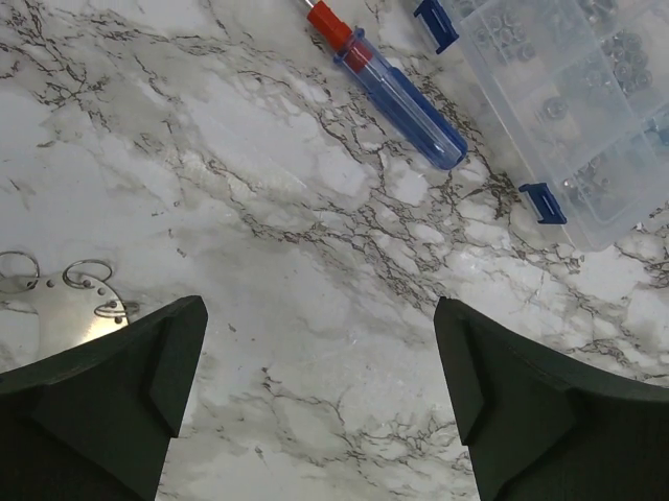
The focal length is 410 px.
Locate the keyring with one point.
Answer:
[76, 309]

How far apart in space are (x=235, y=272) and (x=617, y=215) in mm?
228

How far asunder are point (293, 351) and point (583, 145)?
20.9cm

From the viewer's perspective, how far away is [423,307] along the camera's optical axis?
26.8 centimetres

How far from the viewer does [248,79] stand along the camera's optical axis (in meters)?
0.24

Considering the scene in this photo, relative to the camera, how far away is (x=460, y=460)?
284 mm

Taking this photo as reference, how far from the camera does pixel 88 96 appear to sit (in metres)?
0.22

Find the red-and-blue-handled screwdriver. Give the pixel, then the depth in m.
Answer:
[389,86], 0.233 m

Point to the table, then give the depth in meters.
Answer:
(210, 157), 0.236 meters

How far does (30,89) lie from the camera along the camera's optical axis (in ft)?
0.71

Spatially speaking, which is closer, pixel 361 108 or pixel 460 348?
pixel 460 348

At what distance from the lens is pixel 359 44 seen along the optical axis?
22.4 cm

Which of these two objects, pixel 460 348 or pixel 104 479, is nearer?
pixel 104 479

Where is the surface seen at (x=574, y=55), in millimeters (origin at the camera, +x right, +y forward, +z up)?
(131, 225, 111)

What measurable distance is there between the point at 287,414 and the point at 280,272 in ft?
0.30

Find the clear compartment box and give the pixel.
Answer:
(570,99)

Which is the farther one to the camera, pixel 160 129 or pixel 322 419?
pixel 322 419

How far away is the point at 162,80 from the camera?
0.748ft

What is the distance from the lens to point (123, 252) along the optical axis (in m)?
0.23

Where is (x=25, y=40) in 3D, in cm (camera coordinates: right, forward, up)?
(-16.5, 21.5, 11.4)

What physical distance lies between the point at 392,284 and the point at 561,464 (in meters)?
0.19
